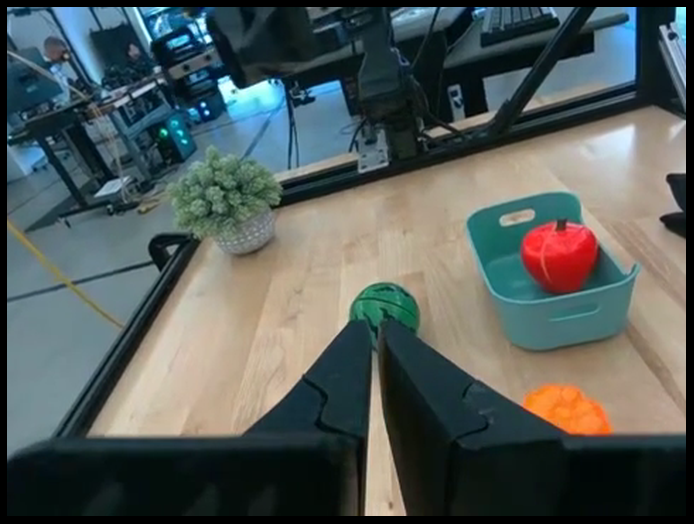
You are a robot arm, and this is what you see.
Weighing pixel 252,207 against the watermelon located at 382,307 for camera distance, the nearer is the watermelon located at 382,307.
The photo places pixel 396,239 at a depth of 574 mm.
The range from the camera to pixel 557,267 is 377 mm.
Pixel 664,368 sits 316 mm from the camera.
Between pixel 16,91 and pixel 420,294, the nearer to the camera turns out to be pixel 420,294.
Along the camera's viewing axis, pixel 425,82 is 1066 mm out.
